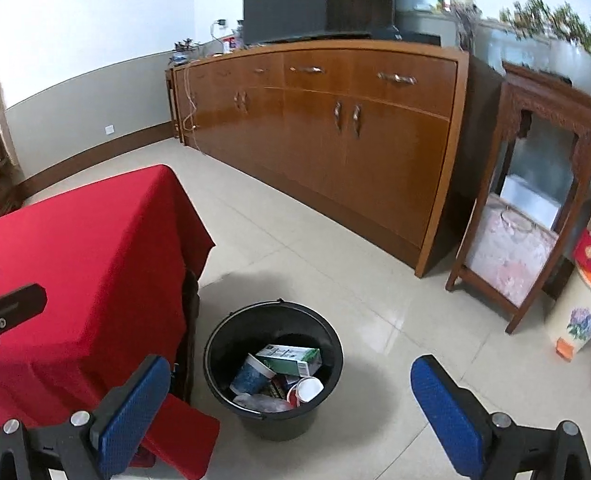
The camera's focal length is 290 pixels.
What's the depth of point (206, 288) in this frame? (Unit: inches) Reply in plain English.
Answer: 37.0 in from the camera.
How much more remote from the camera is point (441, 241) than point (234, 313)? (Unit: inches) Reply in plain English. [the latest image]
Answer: Point (441, 241) sits 16.1 in further back.
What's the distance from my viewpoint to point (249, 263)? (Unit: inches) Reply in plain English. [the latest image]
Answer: The camera is 41.3 in from point (249, 263).
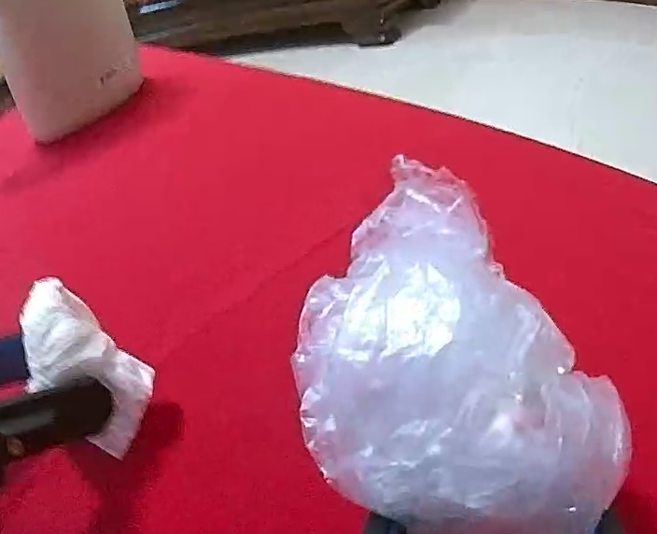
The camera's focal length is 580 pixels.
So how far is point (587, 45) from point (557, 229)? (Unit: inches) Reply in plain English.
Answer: About 68.8 in.
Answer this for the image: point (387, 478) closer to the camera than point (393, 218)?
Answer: Yep
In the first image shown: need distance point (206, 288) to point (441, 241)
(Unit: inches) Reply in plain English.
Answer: Just about 33.3 in.
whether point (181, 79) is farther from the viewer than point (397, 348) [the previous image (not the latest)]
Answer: Yep
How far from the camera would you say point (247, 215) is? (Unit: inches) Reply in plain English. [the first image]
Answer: 52.6 in.
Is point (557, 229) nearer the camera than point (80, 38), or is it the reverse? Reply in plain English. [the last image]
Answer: Looks like point (557, 229).
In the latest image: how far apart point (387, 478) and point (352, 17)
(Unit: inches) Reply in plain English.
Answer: It's about 77.3 in.
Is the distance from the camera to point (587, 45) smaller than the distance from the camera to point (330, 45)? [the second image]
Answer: Yep
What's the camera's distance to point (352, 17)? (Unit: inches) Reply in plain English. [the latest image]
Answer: 72.6 in from the camera.
